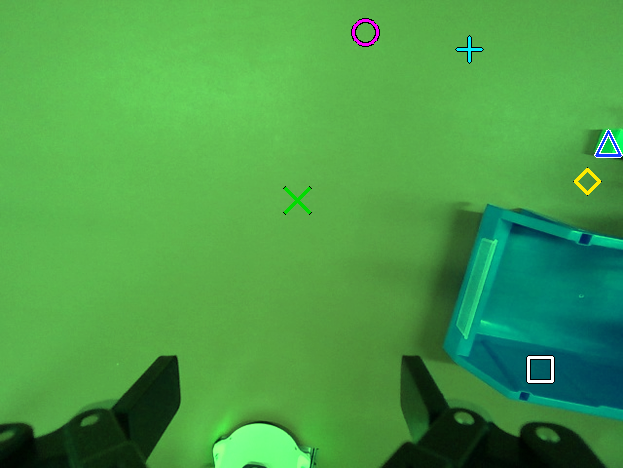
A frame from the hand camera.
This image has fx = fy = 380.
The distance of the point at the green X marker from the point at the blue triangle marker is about forty-six centimetres.
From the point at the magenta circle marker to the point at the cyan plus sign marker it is fifteen centimetres.
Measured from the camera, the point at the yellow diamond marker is fifty-seven centimetres away.
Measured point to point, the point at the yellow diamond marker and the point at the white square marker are thirty centimetres apart.
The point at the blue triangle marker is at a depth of fifty-four centimetres.
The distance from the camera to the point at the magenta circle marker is fifty-four centimetres.
